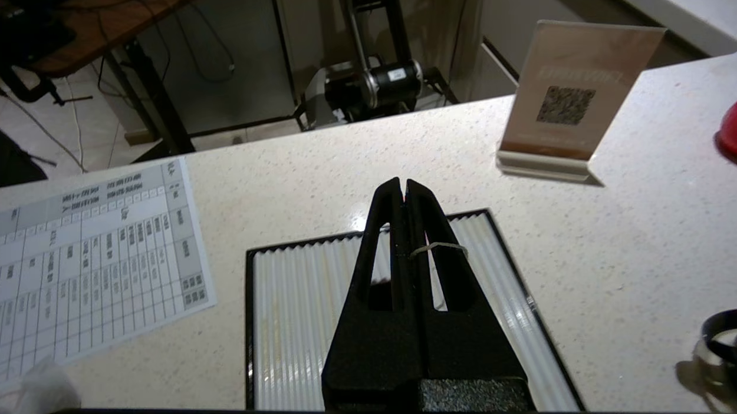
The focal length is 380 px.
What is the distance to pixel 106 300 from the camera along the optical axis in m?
0.349

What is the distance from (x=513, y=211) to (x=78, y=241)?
1.472 ft

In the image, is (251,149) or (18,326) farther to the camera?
(251,149)

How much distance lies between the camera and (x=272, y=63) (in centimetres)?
173.0

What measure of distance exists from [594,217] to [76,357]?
19.43 inches

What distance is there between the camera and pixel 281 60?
68.02 inches

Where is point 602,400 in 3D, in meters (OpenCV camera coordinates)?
(0.177, 0.147, 0.286)

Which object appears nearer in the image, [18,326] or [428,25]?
[18,326]

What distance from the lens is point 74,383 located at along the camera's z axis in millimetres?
303

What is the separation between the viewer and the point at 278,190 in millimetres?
422

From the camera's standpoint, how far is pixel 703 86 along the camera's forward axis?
0.514m

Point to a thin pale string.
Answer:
[436,244]

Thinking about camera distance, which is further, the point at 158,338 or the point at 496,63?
the point at 496,63

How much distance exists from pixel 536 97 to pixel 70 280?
484 mm

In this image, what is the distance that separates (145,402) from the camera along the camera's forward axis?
11.53 inches

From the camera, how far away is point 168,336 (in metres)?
0.326

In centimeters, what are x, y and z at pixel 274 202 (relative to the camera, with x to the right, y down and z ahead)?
(-10.1, -0.5, 41.3)

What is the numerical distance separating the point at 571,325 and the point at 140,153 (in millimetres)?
1880
